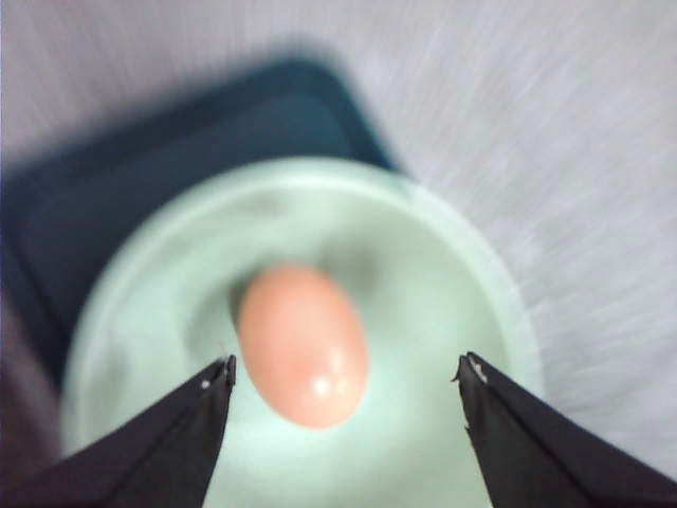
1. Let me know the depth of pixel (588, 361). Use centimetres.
23.6 centimetres.
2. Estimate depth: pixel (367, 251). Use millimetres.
189 millimetres.
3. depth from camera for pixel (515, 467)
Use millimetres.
94 millimetres.
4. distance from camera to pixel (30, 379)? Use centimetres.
18.7 centimetres.
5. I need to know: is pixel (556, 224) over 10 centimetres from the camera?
Yes.
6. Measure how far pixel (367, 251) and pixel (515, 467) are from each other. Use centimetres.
10.7 centimetres.
